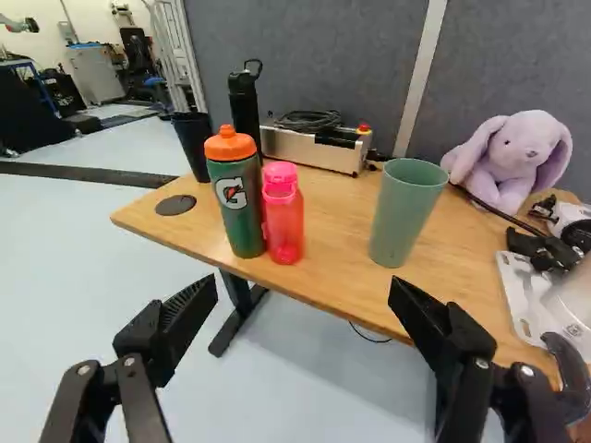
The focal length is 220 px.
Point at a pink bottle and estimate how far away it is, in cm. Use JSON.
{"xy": [282, 213], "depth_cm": 31.1}
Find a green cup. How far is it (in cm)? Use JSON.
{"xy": [404, 213], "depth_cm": 30.0}
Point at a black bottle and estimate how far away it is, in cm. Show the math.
Pixel: (246, 104)
Edge pixels: (230, 106), (258, 107)
Size in the image = sqrt((258 - 230)^2 + (107 - 106)^2) = 28 px
Real size ≈ 6.8 cm
Distance = focal length * real size / size in the image = 220 * 6.8 / 28 = 53.4 cm
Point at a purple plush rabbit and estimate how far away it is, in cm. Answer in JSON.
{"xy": [512, 158], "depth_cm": 42.7}
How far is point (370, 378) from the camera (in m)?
0.768
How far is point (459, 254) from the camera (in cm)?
39.8
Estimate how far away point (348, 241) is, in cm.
42.2
